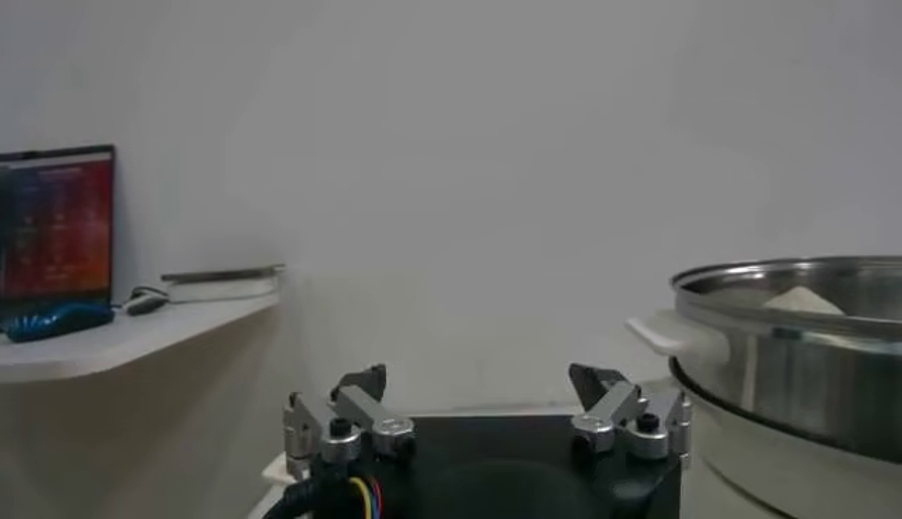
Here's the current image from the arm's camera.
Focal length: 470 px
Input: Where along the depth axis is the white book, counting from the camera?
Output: 0.641 metres
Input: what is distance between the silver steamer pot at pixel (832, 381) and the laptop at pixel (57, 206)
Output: 0.918 metres
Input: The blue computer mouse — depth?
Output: 0.469 metres
